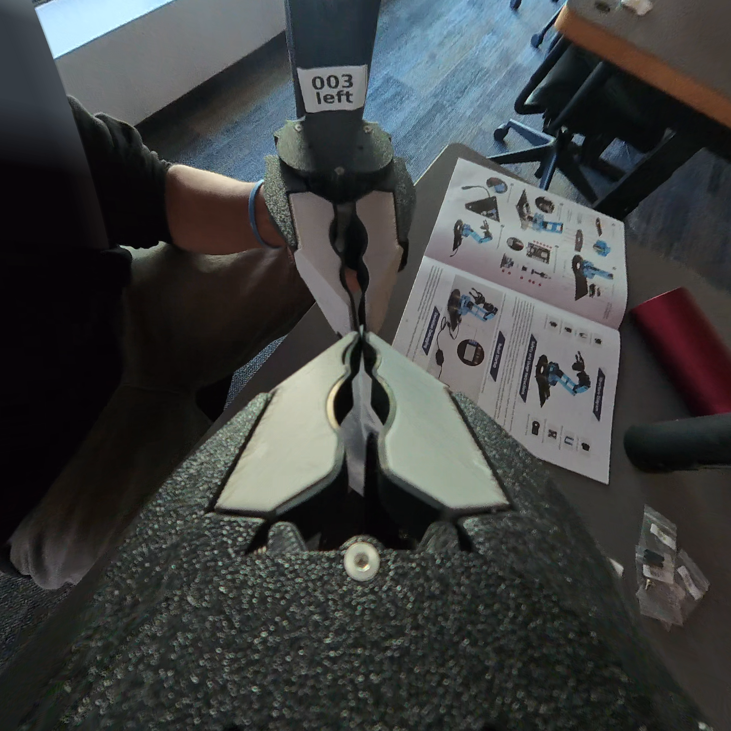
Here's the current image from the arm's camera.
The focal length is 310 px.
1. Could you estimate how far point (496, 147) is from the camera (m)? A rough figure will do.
about 1.60 meters
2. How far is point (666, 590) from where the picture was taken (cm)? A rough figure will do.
about 32 centimeters
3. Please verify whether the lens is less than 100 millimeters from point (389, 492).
yes
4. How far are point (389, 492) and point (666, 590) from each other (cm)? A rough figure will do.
about 44 centimeters
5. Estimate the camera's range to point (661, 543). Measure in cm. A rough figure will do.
about 33 centimeters
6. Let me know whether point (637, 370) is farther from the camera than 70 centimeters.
no
